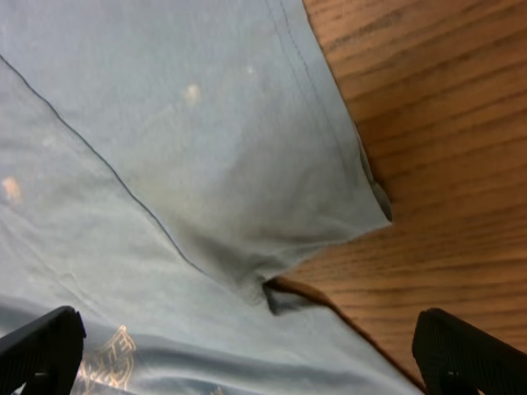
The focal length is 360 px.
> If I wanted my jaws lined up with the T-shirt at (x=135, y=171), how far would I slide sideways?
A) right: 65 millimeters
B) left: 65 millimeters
B
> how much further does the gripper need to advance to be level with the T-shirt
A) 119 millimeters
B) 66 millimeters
A
